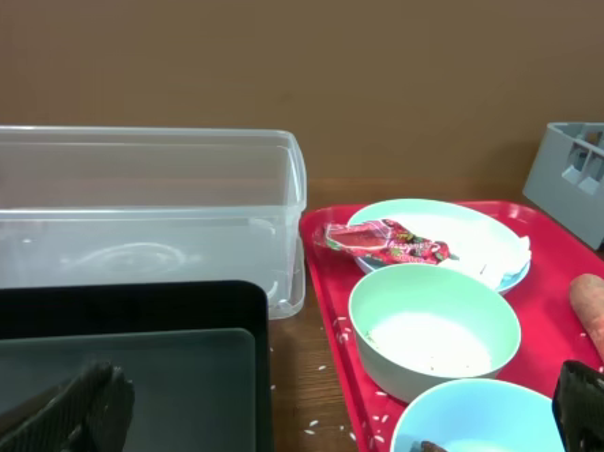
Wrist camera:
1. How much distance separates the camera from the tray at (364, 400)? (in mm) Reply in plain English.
In camera coordinates, the tray at (364, 400) has a depth of 297 millimeters.
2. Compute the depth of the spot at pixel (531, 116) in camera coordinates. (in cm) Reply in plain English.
In this image, the depth of the spot at pixel (531, 116) is roughly 60.6 centimeters.
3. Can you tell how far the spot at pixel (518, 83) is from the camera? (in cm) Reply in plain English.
Along the camera's viewing axis, the spot at pixel (518, 83) is 58.3 centimeters out.
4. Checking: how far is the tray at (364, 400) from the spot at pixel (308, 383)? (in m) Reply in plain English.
distance from the tray at (364, 400) to the spot at pixel (308, 383) is roughly 0.041 meters
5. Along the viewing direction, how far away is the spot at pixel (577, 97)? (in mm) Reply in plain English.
The z-distance from the camera to the spot at pixel (577, 97) is 597 millimeters.
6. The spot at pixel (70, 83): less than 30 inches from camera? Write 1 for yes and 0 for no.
1
